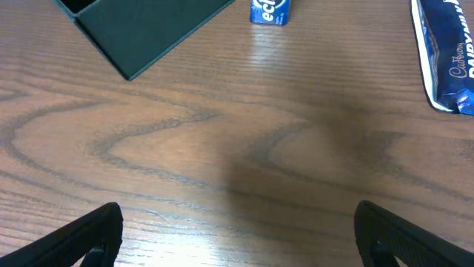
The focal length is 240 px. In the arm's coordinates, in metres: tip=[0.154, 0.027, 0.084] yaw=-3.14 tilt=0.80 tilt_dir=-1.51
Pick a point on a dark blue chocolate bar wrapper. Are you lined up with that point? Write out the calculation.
Dark blue chocolate bar wrapper: pixel (440, 23)
Spot straight below the gripper: (242, 223)
Gap right in the picture ≈ 0.179 m
Gap up in the picture ≈ 0.168 m
Picture right, in the arm's axes = (cos(yaw), sin(yaw)) = (cos(-3.14), sin(-3.14)) = (-1.000, -0.002)
Picture up, in the arm's axes = (-sin(yaw), cos(yaw)) = (0.002, -1.000)
Move = gap right × picture right + gap up × picture up = 0.179 × (-1.000, -0.002) + 0.168 × (0.002, -1.000) = (-0.179, -0.168) m
Goal = tip + move = (0.154, 0.027) + (-0.179, -0.168) = (-0.025, -0.141) m
Distance to move = √((-0.179)² + (-0.168)²) = 0.245 m
Lined up (within 0.02 m)? 0.245 ≥ 0.02, so no
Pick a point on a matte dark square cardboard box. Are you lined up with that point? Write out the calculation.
Matte dark square cardboard box: pixel (134, 29)
Spot straight below the gripper: (242, 223)
Gap right in the picture ≈ -0.091 m
Gap up in the picture ≈ 0.155 m
Picture right, in the arm's axes = (cos(yaw), sin(yaw)) = (cos(-3.14), sin(-3.14)) = (-1.000, -0.002)
Picture up, in the arm's axes = (-sin(yaw), cos(yaw)) = (0.002, -1.000)
Move = gap right × picture right + gap up × picture up = -0.091 × (-1.000, -0.002) + 0.155 × (0.002, -1.000) = (0.091, -0.155) m
Goal = tip + move = (0.154, 0.027) + (0.091, -0.155) = (0.245, -0.128) m
Distance to move = √(0.091² + (-0.155)²) = 0.180 m
Lined up (within 0.02 m)? 0.180 ≥ 0.02, so no
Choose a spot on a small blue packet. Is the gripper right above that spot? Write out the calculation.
Small blue packet: pixel (270, 14)
Spot straight below the gripper: (242, 223)
Gap right in the picture ≈ 0.029 m
Gap up in the picture ≈ 0.191 m
Picture right, in the arm's axes = (cos(yaw), sin(yaw)) = (cos(-3.14), sin(-3.14)) = (-1.000, -0.002)
Picture up, in the arm's axes = (-sin(yaw), cos(yaw)) = (0.002, -1.000)
Move = gap right × picture right + gap up × picture up = 0.029 × (-1.000, -0.002) + 0.191 × (0.002, -1.000) = (-0.029, -0.191) m
Goal = tip + move = (0.154, 0.027) + (-0.029, -0.191) = (0.125, -0.164) m
Distance to move = √((-0.029)² + (-0.191)²) = 0.193 m
Lined up (within 0.02 m)? 0.193 ≥ 0.02, so no
